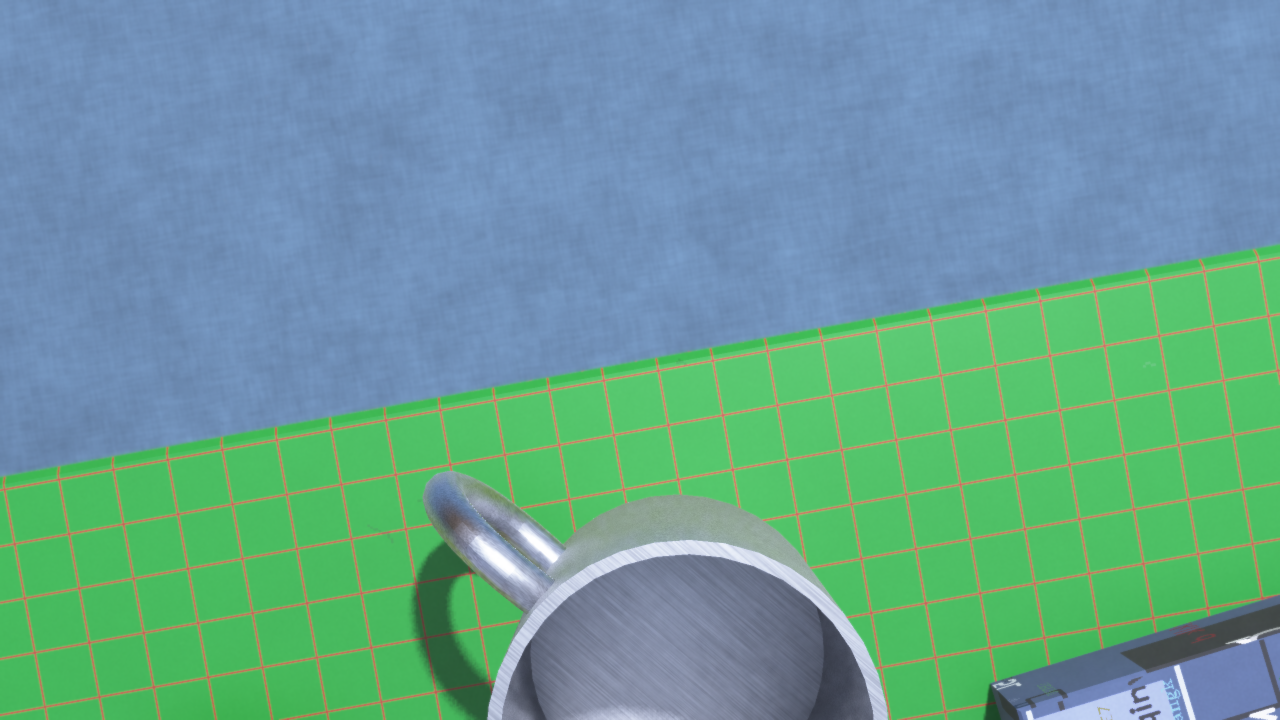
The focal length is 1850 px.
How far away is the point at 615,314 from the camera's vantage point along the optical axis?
142.4 cm

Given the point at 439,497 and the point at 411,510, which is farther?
the point at 411,510

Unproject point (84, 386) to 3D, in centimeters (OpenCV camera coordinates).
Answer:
(-42.8, 2.0, 142.4)

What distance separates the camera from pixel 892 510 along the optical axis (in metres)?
0.51

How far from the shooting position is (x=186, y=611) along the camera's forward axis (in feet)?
1.66

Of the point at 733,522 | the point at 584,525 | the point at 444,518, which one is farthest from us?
the point at 584,525

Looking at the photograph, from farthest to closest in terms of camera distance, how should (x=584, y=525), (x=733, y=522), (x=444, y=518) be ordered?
(x=584, y=525)
(x=733, y=522)
(x=444, y=518)

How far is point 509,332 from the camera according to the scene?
1424mm

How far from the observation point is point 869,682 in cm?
39.2

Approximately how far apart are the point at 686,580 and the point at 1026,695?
0.09 m

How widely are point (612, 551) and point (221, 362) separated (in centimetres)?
107.4

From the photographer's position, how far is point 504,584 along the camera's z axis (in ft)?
1.33

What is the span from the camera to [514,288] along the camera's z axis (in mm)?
1423

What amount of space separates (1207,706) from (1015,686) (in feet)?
0.16

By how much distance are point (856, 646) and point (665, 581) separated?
11.6 centimetres

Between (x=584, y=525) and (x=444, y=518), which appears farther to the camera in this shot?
(x=584, y=525)

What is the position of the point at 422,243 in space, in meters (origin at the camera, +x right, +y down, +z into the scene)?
(-0.167, -0.090, 1.423)

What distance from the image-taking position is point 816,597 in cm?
39.1

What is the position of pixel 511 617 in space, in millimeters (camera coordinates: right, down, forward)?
(-35, 70, 505)

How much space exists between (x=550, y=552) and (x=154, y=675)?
0.12m

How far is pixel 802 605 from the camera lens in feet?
1.64

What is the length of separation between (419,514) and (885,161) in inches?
38.19
